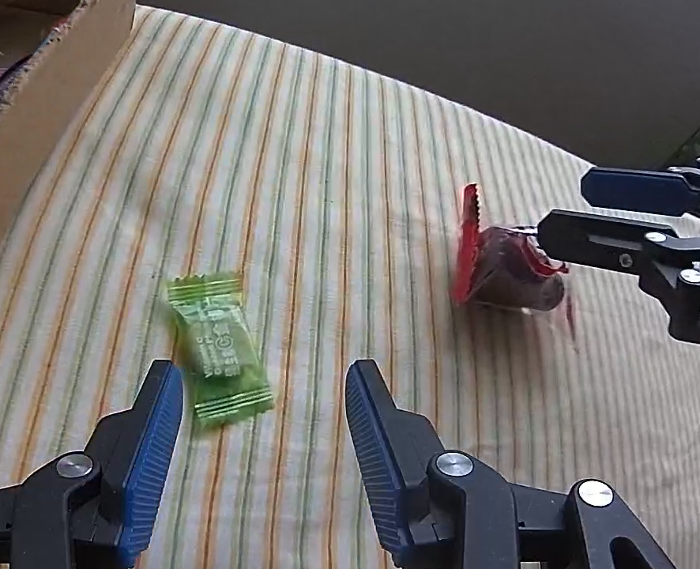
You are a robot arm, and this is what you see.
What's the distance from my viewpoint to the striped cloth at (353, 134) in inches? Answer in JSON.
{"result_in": 8.7}
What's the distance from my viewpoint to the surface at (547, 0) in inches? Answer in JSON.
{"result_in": 21.8}
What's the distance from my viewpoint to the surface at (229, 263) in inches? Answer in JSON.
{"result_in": 6.4}
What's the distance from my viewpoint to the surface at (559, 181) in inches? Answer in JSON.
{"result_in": 11.1}
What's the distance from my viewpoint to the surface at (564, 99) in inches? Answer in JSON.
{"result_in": 27.7}
